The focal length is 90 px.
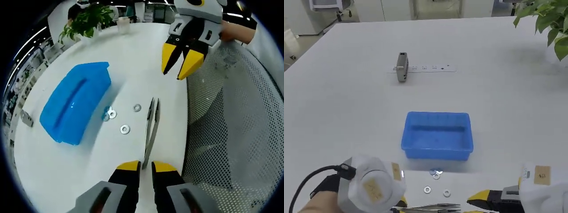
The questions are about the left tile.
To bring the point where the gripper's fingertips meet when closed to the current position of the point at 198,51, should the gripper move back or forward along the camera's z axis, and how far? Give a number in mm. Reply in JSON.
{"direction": "back", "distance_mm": 30}

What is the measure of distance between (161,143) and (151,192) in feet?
0.252

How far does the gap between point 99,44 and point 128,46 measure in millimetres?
236

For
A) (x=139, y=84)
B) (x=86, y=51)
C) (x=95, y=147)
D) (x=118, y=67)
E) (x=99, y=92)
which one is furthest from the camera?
(x=86, y=51)

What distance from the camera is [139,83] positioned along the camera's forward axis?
0.628ft

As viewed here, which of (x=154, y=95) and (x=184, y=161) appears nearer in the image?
(x=184, y=161)

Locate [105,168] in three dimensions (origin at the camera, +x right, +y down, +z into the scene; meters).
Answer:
(-0.063, 0.079, 0.114)

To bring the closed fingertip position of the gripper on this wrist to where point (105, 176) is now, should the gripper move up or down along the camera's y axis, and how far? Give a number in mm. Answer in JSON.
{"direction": "down", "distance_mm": 33}

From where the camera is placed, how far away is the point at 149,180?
10.8 centimetres

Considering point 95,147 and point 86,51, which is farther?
point 86,51

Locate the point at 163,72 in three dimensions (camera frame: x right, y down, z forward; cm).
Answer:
(2.2, -5.9, 11.9)

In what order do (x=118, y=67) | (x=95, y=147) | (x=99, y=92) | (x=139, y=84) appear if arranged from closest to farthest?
1. (x=95, y=147)
2. (x=99, y=92)
3. (x=139, y=84)
4. (x=118, y=67)

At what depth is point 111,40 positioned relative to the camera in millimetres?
377

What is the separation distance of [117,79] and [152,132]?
0.483 ft

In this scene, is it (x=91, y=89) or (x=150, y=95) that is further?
(x=150, y=95)

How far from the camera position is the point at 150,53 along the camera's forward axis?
0.864 feet

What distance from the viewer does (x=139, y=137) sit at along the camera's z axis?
13.8 cm

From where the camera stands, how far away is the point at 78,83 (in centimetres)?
18.6

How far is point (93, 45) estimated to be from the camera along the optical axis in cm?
37.3

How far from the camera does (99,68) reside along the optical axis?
0.529 ft

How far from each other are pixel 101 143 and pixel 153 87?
14.3cm

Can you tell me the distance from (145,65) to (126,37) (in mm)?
382

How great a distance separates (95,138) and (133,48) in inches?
13.15

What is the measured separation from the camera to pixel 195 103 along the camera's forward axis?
0.597ft

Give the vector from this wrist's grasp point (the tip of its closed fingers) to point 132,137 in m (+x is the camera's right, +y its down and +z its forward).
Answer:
(-0.025, -0.025, 0.022)

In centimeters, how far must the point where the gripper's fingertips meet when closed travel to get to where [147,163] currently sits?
1.1

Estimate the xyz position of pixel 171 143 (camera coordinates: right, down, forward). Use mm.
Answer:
(36, 41, 133)
